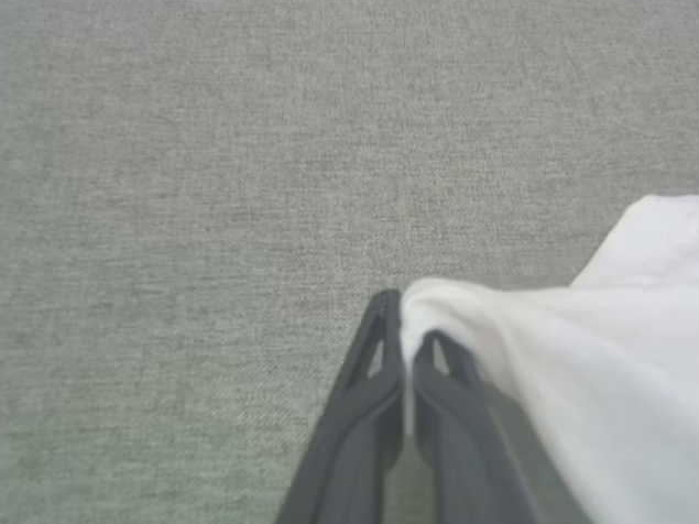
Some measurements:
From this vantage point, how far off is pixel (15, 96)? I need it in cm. 18.2
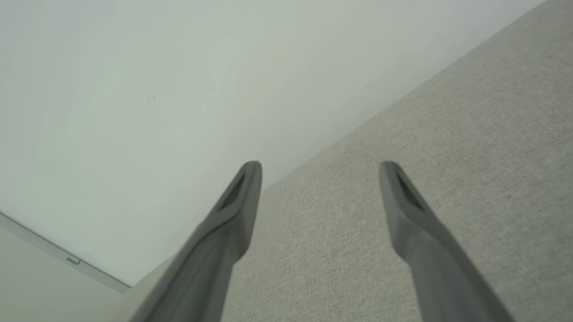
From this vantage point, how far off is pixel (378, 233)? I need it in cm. 25.8
